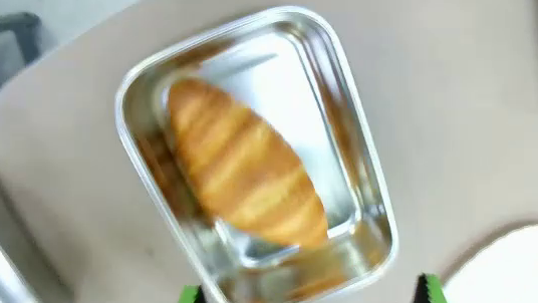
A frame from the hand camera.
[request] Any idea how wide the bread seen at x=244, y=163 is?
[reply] 0.07 m
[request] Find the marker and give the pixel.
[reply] This image doesn't seem to have a marker in it.
